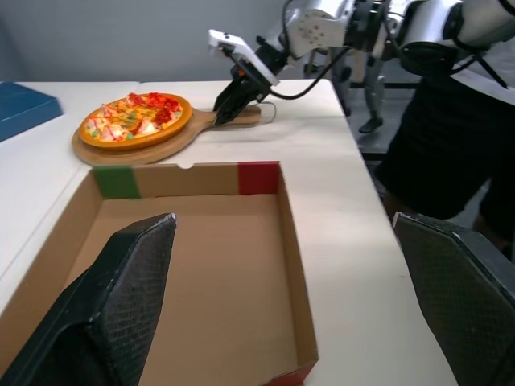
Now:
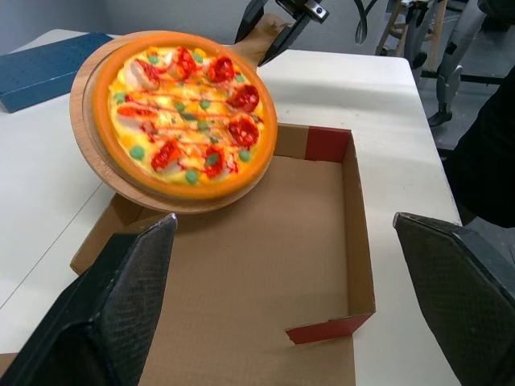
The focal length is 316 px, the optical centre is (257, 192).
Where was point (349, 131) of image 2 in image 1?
[278, 162]
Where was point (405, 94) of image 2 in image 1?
[330, 116]
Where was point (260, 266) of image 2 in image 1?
[204, 321]
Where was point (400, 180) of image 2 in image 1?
[333, 204]
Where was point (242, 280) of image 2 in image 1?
[186, 340]
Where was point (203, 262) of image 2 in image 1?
hidden
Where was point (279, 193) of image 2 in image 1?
[217, 236]
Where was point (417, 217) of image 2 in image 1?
on the gripper
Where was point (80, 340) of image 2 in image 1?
on the gripper
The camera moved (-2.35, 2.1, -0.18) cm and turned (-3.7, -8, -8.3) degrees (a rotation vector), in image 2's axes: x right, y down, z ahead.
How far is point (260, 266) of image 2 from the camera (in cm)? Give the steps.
Same point in image 1: (204, 321)
Lens distortion: small
With the camera's turn undone = (204, 321) rotated by (3.7, 8, 8.3) degrees = (233, 290)
Disparity in x = 233 - 260 = -27 px
Pixels from centre = 233 - 257 = -24 px
Depth = (focal length × move right - pixels from centre × move ahead) / disparity = (316 × (-2.35) - (-24) × (-0.18)) / (-27) = (-742.6 - 4.32) / (-27) = -746.92 / (-27) = 27.7 cm
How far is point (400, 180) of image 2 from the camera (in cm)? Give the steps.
Same point in image 1: (333, 204)
Lens distortion: small
With the camera's turn undone = (333, 204) rotated by (3.7, 8, 8.3) degrees = (380, 198)
Disparity in x = 380 - 400 = -20 px
Pixels from centre = 380 - 257 = 123 px
Depth = (focal length × move right - pixels from centre × move ahead) / disparity = (316 × (-2.35) - 123 × (-0.18)) / (-20) = (-742.6 - (-22.14)) / (-20) = -720.46 / (-20) = 36.0 cm
